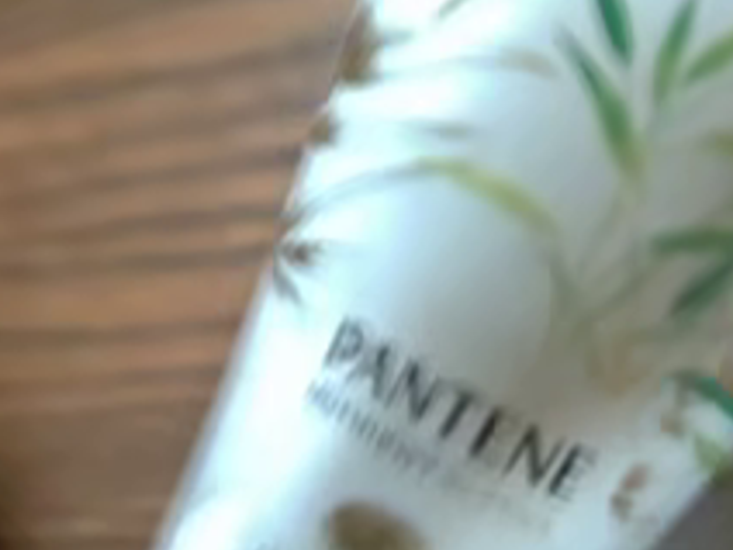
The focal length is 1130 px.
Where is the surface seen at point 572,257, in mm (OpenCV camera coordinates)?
(23, -2, 126)

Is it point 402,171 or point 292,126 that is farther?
point 292,126

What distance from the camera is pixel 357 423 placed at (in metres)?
0.13

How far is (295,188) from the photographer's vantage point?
0.15m

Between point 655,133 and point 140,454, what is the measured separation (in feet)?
0.29

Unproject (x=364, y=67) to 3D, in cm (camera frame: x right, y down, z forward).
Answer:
(0.0, -2.4, 13.1)

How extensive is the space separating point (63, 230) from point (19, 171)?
1.1 centimetres

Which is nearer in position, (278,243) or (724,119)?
(724,119)

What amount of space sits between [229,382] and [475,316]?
4.9 cm

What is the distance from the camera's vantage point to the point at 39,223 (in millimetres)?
164

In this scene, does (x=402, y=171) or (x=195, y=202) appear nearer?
(x=402, y=171)

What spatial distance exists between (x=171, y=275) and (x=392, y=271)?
46mm

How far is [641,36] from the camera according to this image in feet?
0.41

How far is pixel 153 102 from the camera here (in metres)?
0.16

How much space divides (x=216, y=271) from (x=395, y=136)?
43 millimetres

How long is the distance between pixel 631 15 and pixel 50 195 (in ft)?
0.28

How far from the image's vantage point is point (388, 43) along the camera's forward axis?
5.09 inches

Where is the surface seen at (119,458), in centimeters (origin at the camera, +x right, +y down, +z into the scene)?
(-3.7, 2.8, 16.8)

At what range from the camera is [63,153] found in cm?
16.1

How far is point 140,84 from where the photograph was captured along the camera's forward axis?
0.16 meters

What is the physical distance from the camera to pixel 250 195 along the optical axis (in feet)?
0.51
